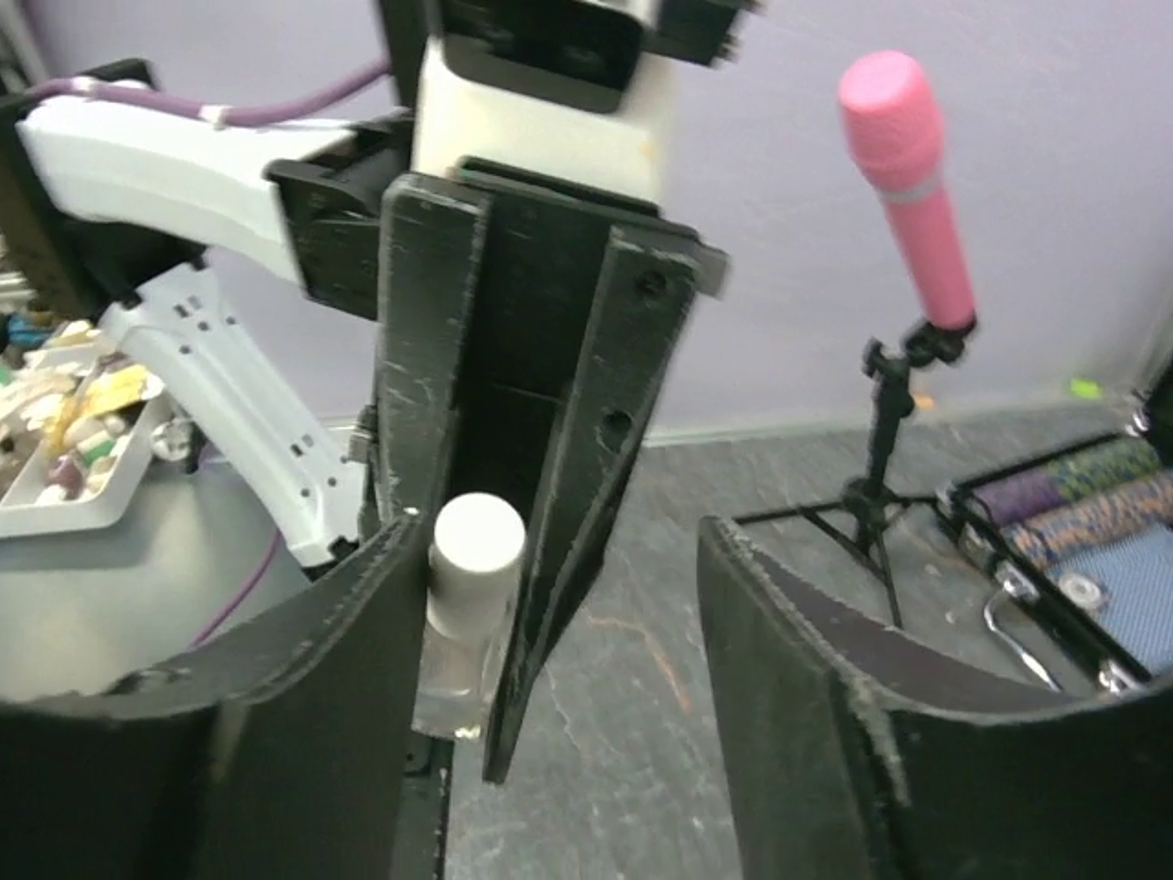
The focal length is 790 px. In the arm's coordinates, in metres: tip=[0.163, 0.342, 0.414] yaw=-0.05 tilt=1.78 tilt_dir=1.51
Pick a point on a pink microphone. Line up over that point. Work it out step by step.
Pink microphone: at (893, 120)
Spot straight below the gripper: below the picture
Error right in the picture ~ 0.153 m
Error up in the picture ~ 0.283 m
Picture right, in the arm's axes = (cos(yaw), sin(yaw)) = (cos(-0.05), sin(-0.05)) = (0.999, -0.050)
Picture up, in the arm's axes = (-sin(yaw), cos(yaw)) = (0.050, 0.999)
Move = error right * picture right + error up * picture up = 0.153 * (0.999, -0.050) + 0.283 * (0.050, 0.999) = (0.167, 0.275) m
Goal = tip + move = (0.163, 0.342) + (0.167, 0.275) = (0.330, 0.617) m
Length of the move = sqrt(0.167**2 + 0.275**2) = 0.322 m
Lined up already (within 0.02 m)? 0.322 >= 0.02, so no
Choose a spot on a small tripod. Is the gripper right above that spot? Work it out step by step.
Small tripod: at (930, 347)
Spot straight below the gripper: below the picture
Error right in the picture ~ 0.225 m
Error up in the picture ~ 0.339 m
Picture right, in the arm's axes = (cos(yaw), sin(yaw)) = (cos(-0.05), sin(-0.05)) = (0.999, -0.050)
Picture up, in the arm's axes = (-sin(yaw), cos(yaw)) = (0.050, 0.999)
Move = error right * picture right + error up * picture up = 0.225 * (0.999, -0.050) + 0.339 * (0.050, 0.999) = (0.242, 0.327) m
Goal = tip + move = (0.163, 0.342) + (0.242, 0.327) = (0.405, 0.669) m
Length of the move = sqrt(0.242**2 + 0.327**2) = 0.407 m
Lined up (within 0.02 m)? 0.407 >= 0.02, so no
